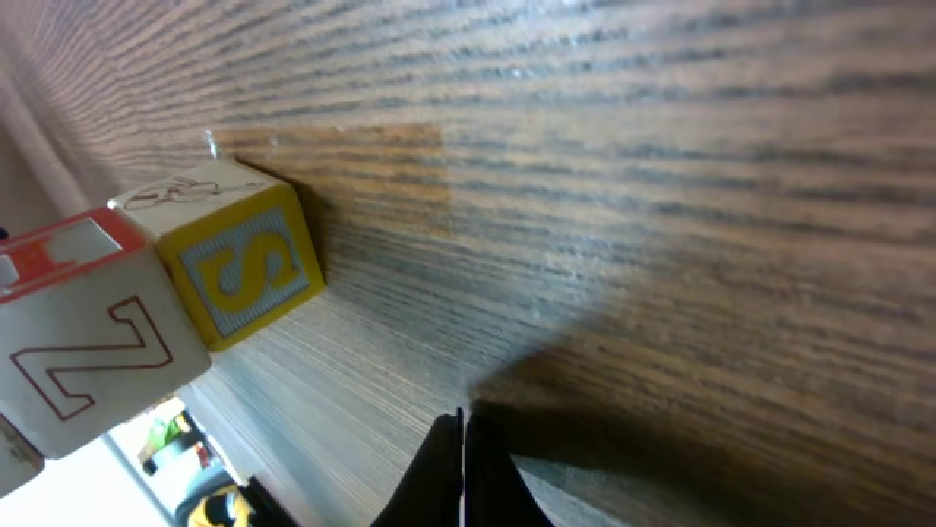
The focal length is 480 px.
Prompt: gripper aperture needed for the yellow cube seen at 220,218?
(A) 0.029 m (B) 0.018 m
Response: A

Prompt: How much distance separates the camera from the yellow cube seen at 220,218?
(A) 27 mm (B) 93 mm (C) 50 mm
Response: B

